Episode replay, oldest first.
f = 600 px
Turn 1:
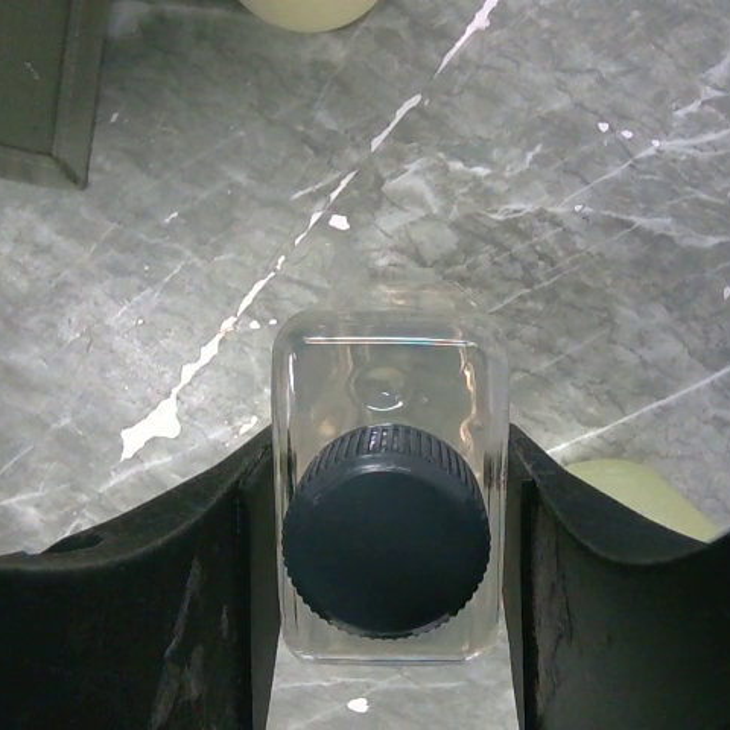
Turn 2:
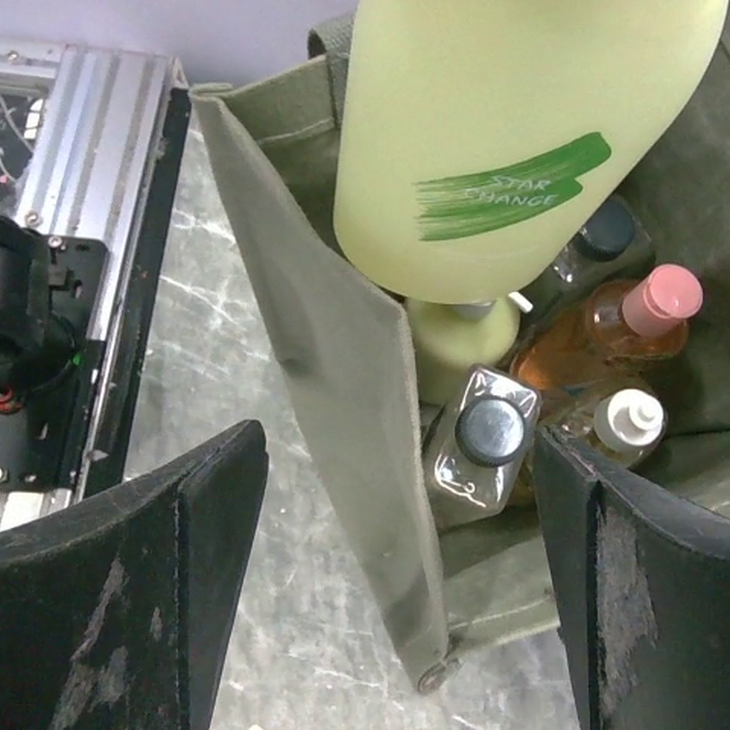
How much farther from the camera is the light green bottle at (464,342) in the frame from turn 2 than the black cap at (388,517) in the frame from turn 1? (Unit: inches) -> 10.9 inches
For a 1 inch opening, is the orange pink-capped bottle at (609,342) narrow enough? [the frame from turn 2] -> no
